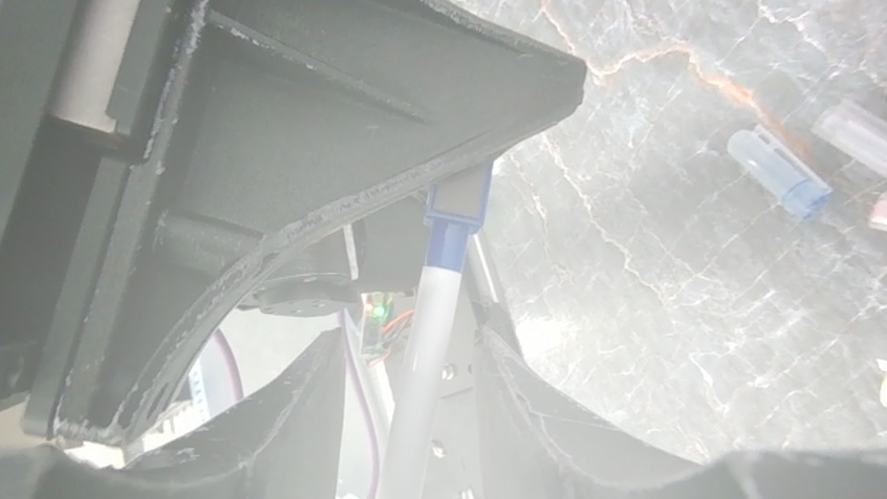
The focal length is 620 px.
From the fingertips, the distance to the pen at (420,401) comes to 0.019m.
